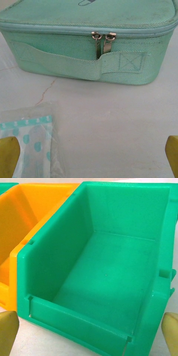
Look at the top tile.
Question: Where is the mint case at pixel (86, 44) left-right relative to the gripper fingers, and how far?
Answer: Left: 0.006 meters.

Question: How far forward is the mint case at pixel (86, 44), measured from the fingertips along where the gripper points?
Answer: Approx. 0.113 meters.

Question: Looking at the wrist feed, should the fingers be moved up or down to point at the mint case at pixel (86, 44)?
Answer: Up.

